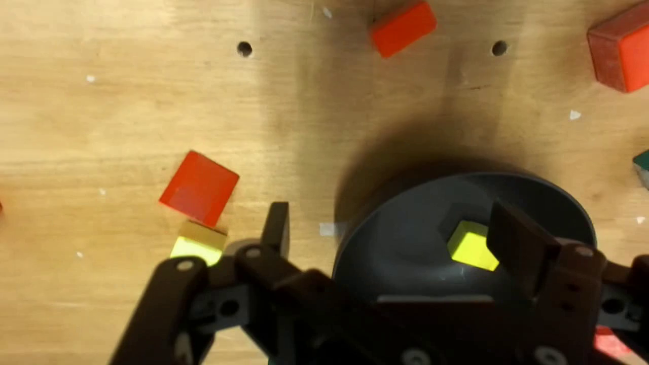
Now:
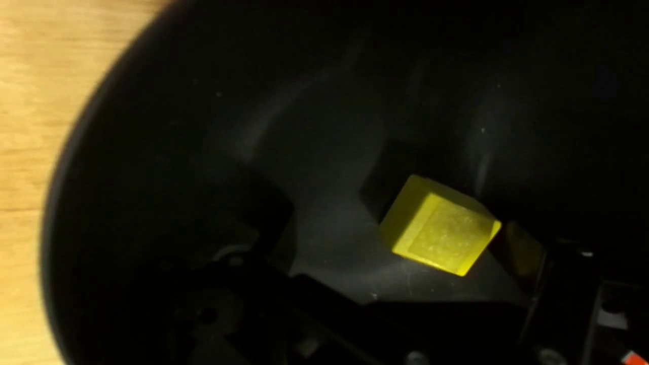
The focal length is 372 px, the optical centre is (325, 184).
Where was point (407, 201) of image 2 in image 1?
[456, 242]
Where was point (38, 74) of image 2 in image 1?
[303, 181]
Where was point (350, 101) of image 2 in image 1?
[432, 195]
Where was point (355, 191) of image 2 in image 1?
[430, 233]
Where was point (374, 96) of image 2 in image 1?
[444, 193]
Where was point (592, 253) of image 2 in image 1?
on the gripper
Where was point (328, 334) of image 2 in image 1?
on the gripper
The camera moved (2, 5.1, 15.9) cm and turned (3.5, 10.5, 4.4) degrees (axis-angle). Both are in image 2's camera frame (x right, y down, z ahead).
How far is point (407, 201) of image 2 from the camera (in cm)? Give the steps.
Same point in image 1: (456, 242)
Lens distortion: small
With the camera's turn undone = (456, 242) rotated by (-3.5, -10.5, -4.4) degrees = (389, 255)
Shift in y = 255 − 201 = 54 px
Pixels from centre = 255 − 184 = 71 px
Depth = (focal length × move down − pixels from centre × move ahead) / shift = (372 × 5.1 − 71 × 15.9) / 54 = (1897.2 − 1128.9) / 54 = 768.3 / 54 = 14.2 cm
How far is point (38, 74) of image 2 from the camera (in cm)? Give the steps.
Same point in image 1: (303, 181)
Lens distortion: small
With the camera's turn undone = (303, 181) rotated by (-3.5, -10.5, -4.4) degrees = (234, 208)
Shift in x = 234 − 38 = 196 px
Pixels from centre = 234 − 325 = -91 px
Depth = (focal length × move right − pixels from centre × move ahead) / shift = (372 × 2 − (-91) × 15.9) / 196 = (744 − (-1446.9)) / 196 = 2190.9 / 196 = 11.2 cm
